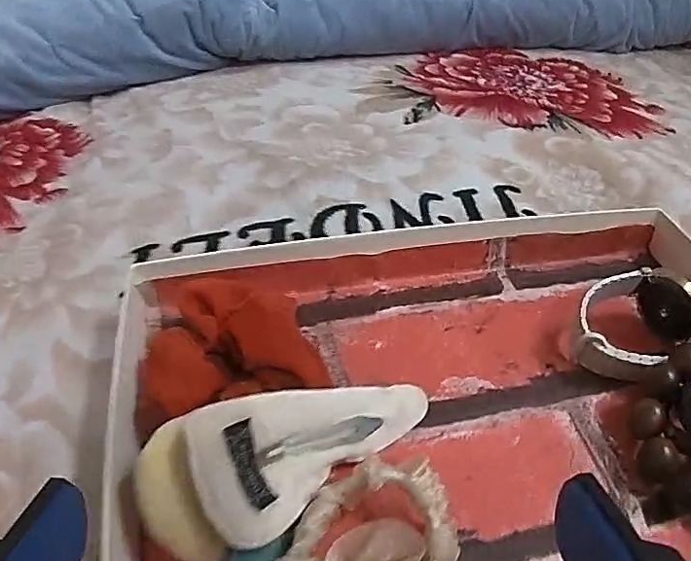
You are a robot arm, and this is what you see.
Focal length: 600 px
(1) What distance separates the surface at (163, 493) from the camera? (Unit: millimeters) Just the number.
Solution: 190
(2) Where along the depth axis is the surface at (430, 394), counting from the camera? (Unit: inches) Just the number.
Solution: 11
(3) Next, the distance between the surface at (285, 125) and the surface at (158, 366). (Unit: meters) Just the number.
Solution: 0.32
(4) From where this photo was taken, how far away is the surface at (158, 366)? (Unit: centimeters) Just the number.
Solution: 25
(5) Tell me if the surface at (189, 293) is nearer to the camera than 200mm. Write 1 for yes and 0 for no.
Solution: 0
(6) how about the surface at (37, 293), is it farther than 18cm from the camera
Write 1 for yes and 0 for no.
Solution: 1
